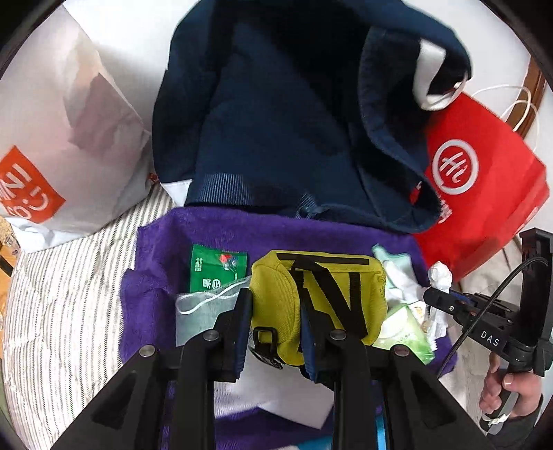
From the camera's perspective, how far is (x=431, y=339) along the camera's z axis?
0.18 metres

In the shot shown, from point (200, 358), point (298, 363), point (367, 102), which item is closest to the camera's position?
point (200, 358)

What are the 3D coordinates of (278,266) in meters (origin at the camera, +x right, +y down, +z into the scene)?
(0.003, 0.014, 0.117)

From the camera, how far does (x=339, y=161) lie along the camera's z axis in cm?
26.2

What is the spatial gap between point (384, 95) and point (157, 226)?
0.27 metres

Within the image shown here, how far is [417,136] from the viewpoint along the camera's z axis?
231mm

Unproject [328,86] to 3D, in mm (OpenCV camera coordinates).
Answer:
(62, -174, 188)

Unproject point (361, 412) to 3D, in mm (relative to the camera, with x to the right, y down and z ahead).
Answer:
(25, 48, 41)

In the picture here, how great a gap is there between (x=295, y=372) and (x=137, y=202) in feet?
0.83

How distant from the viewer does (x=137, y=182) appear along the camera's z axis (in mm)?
210

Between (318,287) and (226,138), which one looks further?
(226,138)

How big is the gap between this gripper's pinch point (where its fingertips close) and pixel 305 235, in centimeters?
11.6

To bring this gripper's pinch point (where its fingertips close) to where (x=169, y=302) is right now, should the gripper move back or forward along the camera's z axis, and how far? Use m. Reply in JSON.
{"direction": "forward", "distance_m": 0.025}

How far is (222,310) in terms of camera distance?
165mm

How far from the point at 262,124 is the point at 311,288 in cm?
19.2

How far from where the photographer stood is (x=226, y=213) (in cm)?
20.3

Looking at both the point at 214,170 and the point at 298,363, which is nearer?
the point at 298,363

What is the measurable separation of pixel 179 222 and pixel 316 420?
0.21 m

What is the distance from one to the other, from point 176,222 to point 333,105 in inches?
8.71

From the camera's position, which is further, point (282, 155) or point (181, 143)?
point (282, 155)

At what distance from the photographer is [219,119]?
20.8cm

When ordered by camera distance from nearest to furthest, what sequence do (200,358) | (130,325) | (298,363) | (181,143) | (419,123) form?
(200,358) < (298,363) < (130,325) < (181,143) < (419,123)

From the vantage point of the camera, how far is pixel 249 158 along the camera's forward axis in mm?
220

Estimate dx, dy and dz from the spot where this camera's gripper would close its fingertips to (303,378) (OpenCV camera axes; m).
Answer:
(0.022, 0.067, 0.002)

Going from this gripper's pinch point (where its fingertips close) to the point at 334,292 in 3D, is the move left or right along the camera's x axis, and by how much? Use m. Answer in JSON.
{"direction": "right", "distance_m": 0.039}

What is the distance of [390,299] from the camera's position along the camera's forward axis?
0.709 feet

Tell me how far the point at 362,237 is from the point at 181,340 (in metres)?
0.23
